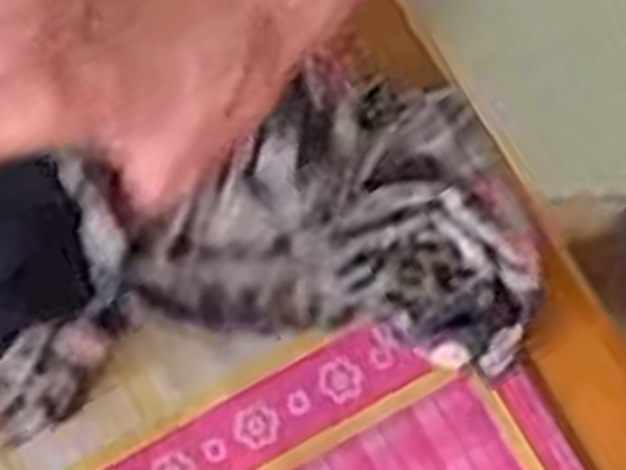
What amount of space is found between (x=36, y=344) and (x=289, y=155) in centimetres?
10.4

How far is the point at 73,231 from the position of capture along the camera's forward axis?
0.467m

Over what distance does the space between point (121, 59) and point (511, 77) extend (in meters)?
0.951

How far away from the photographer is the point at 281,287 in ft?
1.682

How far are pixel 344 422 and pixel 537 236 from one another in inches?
3.69

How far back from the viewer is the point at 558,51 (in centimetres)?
137.0

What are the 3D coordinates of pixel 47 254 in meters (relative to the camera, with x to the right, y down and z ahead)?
(-0.084, 0.006, 0.468)

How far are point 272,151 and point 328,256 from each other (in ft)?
0.176

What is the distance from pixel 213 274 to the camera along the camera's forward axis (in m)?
0.504

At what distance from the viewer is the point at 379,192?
0.520 m

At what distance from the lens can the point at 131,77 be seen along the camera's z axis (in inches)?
17.66

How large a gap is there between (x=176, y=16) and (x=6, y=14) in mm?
60

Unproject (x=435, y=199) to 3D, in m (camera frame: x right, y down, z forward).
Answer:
(0.043, -0.012, 0.526)

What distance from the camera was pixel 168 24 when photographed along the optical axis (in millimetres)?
452

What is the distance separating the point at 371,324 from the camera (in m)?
0.511

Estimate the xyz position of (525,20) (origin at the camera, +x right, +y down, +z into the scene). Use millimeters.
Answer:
(193, -194, 1349)

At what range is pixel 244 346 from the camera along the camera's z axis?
512 mm
